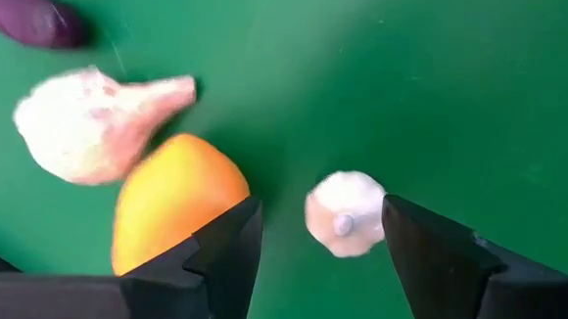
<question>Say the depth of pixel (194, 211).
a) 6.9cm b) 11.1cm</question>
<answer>b</answer>
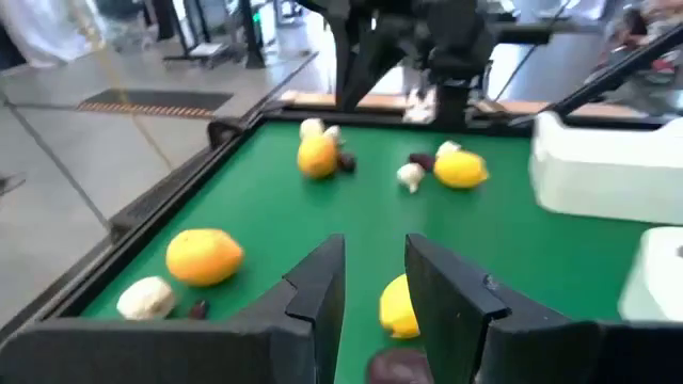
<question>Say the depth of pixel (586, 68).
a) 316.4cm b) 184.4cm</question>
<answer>a</answer>
